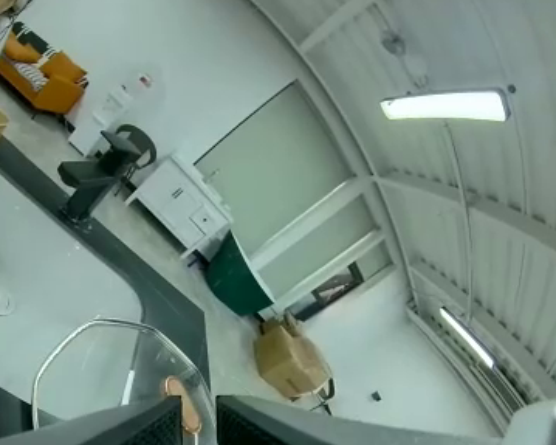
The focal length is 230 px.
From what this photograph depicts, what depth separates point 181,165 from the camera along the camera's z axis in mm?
2444

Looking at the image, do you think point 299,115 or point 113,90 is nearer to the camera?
point 113,90

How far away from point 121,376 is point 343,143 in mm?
3753

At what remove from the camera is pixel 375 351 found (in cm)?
451.4

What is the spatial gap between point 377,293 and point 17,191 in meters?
4.968

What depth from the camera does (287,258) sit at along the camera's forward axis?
376.7cm

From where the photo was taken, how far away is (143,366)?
0.260m

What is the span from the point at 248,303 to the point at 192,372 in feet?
9.262

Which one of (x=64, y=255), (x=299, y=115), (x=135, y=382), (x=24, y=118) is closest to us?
(x=135, y=382)

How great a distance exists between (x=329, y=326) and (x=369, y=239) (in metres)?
1.742

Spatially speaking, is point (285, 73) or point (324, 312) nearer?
point (285, 73)

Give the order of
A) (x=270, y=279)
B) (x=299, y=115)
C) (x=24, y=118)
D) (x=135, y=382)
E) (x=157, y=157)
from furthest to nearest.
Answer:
(x=270, y=279) > (x=299, y=115) > (x=157, y=157) > (x=24, y=118) > (x=135, y=382)

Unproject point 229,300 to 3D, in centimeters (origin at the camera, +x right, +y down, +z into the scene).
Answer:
(-60.2, 100.8, 291.4)

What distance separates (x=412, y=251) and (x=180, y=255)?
12.669 ft

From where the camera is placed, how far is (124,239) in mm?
1813

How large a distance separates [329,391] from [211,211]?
9.490 ft

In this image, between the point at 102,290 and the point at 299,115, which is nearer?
the point at 102,290

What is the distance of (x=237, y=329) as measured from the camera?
9.046 feet

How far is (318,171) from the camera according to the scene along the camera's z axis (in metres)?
3.632

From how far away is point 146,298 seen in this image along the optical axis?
399mm

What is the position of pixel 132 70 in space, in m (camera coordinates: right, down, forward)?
(-1.568, -1.966, 2.359)

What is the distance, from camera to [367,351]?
180.61 inches

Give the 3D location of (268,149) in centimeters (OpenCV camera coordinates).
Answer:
(-10.2, -99.3, 329.9)
